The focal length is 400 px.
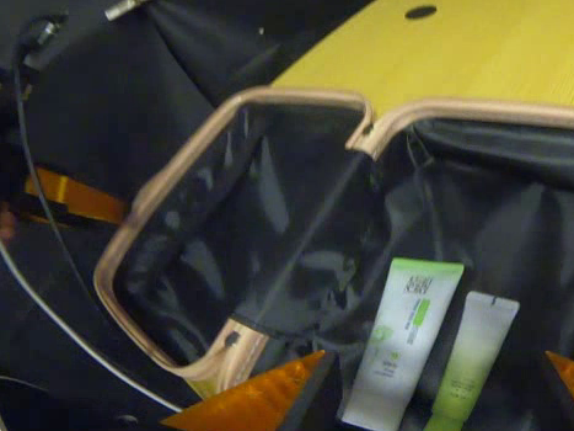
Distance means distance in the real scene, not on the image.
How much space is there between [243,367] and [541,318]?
0.659 feet

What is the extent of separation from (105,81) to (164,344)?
0.629 m

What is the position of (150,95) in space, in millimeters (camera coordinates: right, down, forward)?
(-304, -267, 764)

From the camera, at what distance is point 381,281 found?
0.973 ft

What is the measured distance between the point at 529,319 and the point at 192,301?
0.287 metres

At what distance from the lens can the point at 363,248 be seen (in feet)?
1.034

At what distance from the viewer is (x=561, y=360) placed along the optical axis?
10.8cm

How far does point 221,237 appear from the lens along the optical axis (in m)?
0.403

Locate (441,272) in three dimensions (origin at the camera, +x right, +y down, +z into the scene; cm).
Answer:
(11.2, 5.0, 27.2)

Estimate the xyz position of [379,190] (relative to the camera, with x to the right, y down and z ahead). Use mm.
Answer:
(78, -24, 326)

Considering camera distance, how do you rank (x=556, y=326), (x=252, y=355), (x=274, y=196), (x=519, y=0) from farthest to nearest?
(x=519, y=0) → (x=274, y=196) → (x=252, y=355) → (x=556, y=326)

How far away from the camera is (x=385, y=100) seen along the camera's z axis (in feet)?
1.550

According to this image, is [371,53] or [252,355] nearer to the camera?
[252,355]

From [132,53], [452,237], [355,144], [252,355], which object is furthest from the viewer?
[132,53]

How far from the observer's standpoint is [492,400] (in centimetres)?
19.2

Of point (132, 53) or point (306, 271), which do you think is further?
point (132, 53)

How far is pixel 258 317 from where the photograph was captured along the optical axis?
0.257 metres

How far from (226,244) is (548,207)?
0.979 feet

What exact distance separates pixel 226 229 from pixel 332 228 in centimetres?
14.7

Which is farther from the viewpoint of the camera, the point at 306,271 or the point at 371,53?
the point at 371,53

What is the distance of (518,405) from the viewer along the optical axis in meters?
0.180

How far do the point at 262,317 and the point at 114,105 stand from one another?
0.676m

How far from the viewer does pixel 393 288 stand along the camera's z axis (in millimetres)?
282
